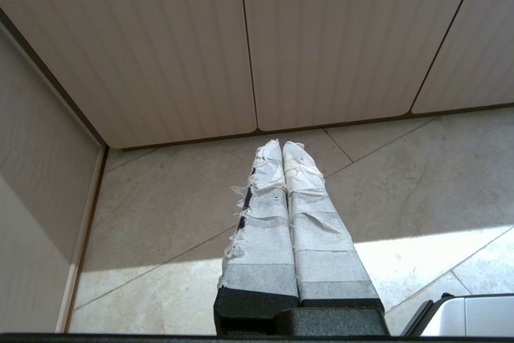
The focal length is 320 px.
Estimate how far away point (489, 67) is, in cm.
75.6
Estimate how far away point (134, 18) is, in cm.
56.9
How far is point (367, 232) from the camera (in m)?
0.761
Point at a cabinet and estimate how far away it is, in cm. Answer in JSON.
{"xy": [332, 57], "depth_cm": 69.4}
